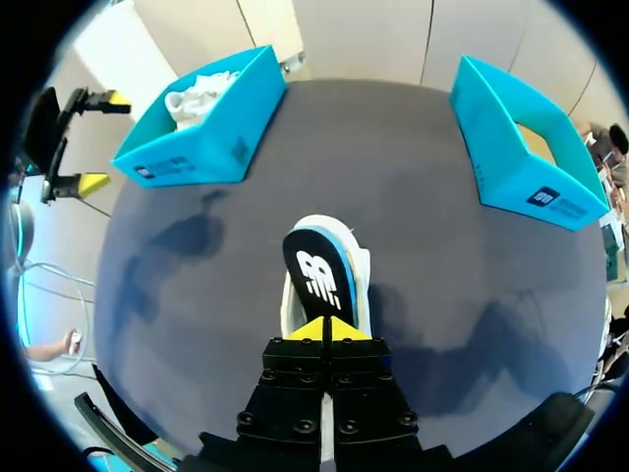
The camera is separated from point (395, 216) by 28.1 cm.
The camera is separated from point (319, 356) by 7.5 cm.
The camera is separated from point (330, 101) by 37.2 cm.
The camera is separated from point (335, 75) by 106.9 cm.
The camera is separated from point (458, 163) by 29.5 cm.
The camera is separated from point (339, 237) by 15.5 cm.
